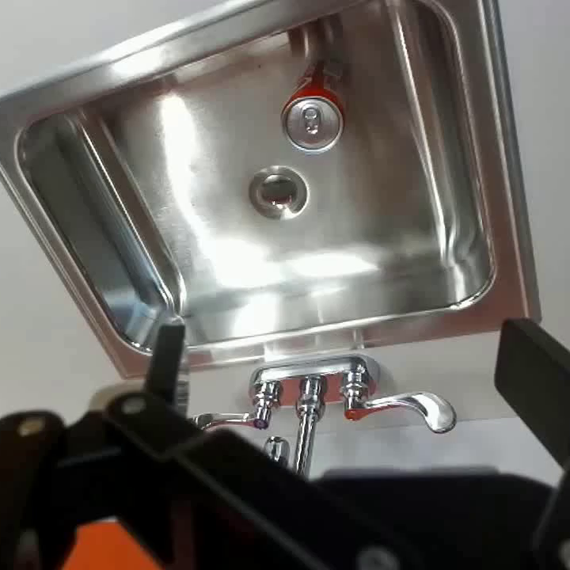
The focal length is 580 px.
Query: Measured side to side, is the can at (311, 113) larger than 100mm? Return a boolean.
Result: false
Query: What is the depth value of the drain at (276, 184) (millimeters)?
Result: That's 647mm.
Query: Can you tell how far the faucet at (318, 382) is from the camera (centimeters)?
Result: That's 64.1cm.
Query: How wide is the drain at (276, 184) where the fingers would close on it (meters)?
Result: roughly 0.064m
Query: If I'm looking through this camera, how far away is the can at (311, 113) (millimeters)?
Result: The can at (311, 113) sits about 500mm away.
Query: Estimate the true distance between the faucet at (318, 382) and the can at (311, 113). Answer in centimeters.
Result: Best guess: 29.2cm.
